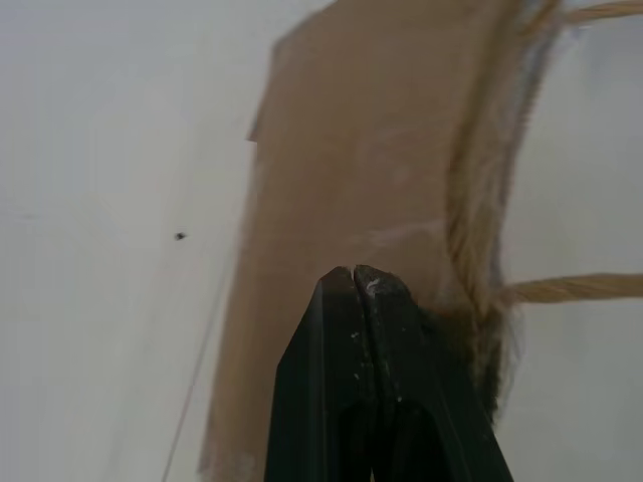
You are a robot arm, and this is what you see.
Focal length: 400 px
**Question:** Estimate depth: the spot at pixel (326, 315). Tell me briefly.
**Answer:** About 0.071 m from the camera.

**Question:** Of the spot at pixel (206, 356) and the spot at pixel (399, 289), which has the smaller depth? Tell me briefly.
**Answer:** That's the spot at pixel (399, 289).

**Question:** What is the direct line distance between the spot at pixel (339, 300) and the spot at pixel (399, 289)? Tell me briefly.
**Answer:** roughly 0.012 m

**Question:** So how far is the spot at pixel (429, 345) from the spot at pixel (326, 315)? Tell me briefly.
**Answer:** I get 0.018 m.

**Question:** Not the pixel distance, the real one: how far is the spot at pixel (397, 463) from the spot at pixel (206, 356)? Tell me briefly.
**Answer:** Straight line: 0.173 m.

**Question:** Depth to the spot at pixel (339, 300), please. Tell me briefly.
**Answer:** Depth: 0.075 m.

**Question:** Is the spot at pixel (429, 345) more than 0.13 m from where the picture was taken?
**Answer:** nope

